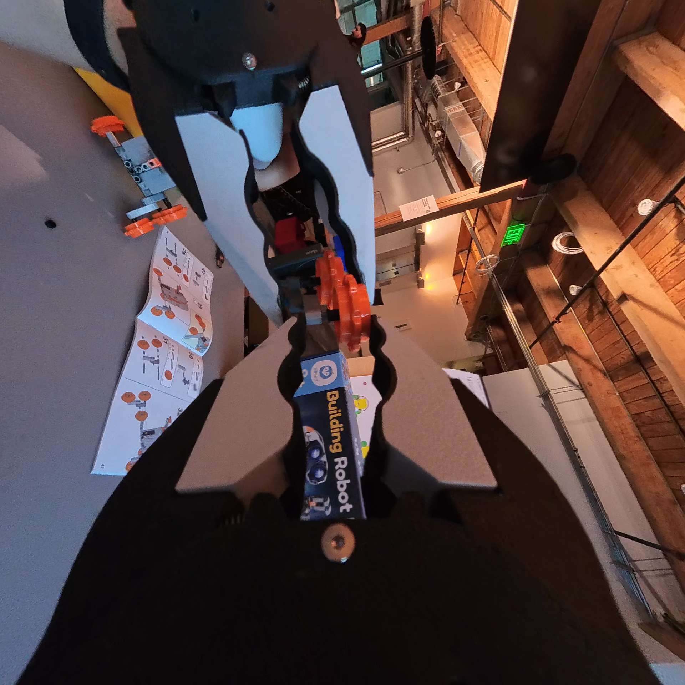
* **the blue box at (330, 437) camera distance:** 42 cm
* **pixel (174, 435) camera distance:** 7 cm
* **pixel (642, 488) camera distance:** 310 cm
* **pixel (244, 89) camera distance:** 13 cm
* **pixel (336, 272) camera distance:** 15 cm
